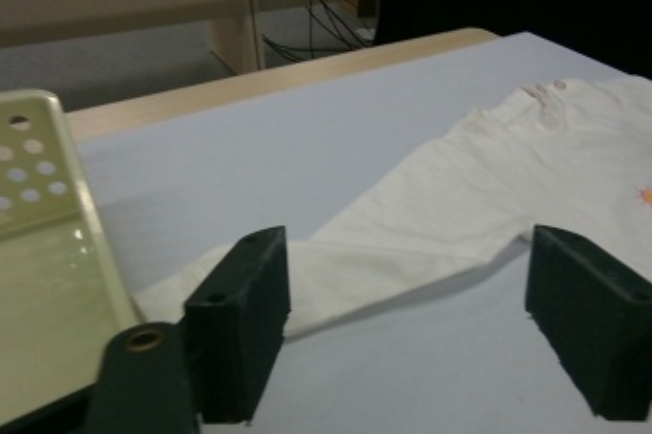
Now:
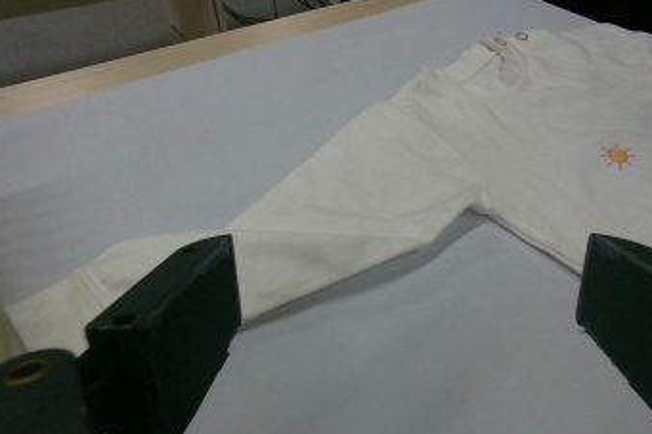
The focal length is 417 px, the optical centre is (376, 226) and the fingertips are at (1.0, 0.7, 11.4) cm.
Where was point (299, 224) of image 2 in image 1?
[372, 240]
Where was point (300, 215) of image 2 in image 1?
[372, 233]
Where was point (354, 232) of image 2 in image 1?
[421, 249]
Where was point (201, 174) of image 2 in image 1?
[282, 192]
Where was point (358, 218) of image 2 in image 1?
[423, 238]
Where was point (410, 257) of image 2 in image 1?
[471, 274]
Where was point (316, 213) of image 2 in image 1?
[385, 231]
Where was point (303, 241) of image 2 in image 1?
[380, 254]
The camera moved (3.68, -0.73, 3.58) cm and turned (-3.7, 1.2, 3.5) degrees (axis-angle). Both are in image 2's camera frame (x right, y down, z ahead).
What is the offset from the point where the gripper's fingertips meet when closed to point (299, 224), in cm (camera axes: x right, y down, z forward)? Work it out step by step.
Same point in image 1: (372, 240)
Lens distortion: small
Corrected for the turn = (372, 240) rotated by (3.7, -1.2, -3.5) degrees = (363, 214)
Shift in x = 363 - 299 = 64 px
Pixels from centre = 363 - 376 = -13 px
Depth = (focal length * move right - pixels from centre * move ahead) / shift = (417 * 3.68 - (-13) * 3.58) / 64 = (1534.56 - (-46.54)) / 64 = 1581.1 / 64 = 24.7 cm
Right of the camera = (x - centre x) * depth / focal length = (299 - 376) * 24.7 / 417 = -4.6 cm
Down from the camera = (y - centre y) * depth / focal length = (224 - 226) * 24.7 / 417 = -0.1 cm
From the fingertips = (right, down, depth) - fingertips = (-4.6, -0.1, 24.7) - (1.0, 0.7, 11.4) = (-5.6, -0.8, 13.3) cm
Is that point where the fingertips would close? no
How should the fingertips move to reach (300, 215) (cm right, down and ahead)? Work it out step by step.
Same point in image 1: (372, 233)
Lens distortion: small
Corrected for the turn = (372, 233) rotated by (3.7, -1.2, -3.5) degrees = (363, 207)
Shift in x = 363 - 300 = 63 px
Pixels from centre = 363 - 376 = -13 px
Depth = (focal length * move right - pixels from centre * move ahead) / shift = (417 * 3.68 - (-13) * 3.58) / 63 = (1534.56 - (-46.54)) / 63 = 1581.1 / 63 = 25.1 cm
Right of the camera = (x - centre x) * depth / focal length = (300 - 376) * 25.1 / 417 = -4.6 cm
Down from the camera = (y - centre y) * depth / focal length = (215 - 226) * 25.1 / 417 = -0.7 cm
From the fingertips = (right, down, depth) - fingertips = (-4.6, -0.7, 25.1) - (1.0, 0.7, 11.4) = (-5.6, -1.4, 13.7) cm
Is that point where the fingertips would close? no
